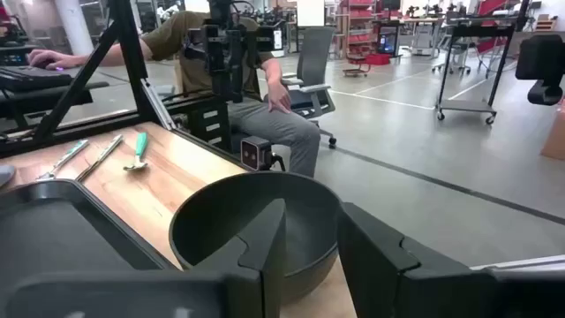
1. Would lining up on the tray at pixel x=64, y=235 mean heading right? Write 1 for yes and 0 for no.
0
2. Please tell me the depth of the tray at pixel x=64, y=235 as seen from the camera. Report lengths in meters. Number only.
0.338
